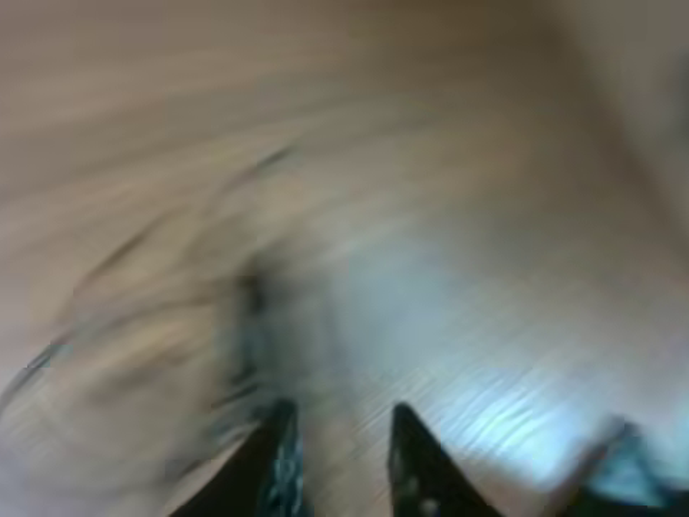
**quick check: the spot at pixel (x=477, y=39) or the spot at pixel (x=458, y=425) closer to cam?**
The spot at pixel (x=458, y=425).

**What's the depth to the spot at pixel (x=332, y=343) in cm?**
42.9 cm.

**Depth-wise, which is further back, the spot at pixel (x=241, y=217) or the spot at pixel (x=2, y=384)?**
The spot at pixel (x=241, y=217).

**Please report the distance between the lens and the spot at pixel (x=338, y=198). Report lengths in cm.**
47.3 cm.

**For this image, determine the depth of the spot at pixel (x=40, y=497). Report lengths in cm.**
30.7 cm.

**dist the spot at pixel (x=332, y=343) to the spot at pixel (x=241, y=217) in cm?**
14.2 cm.

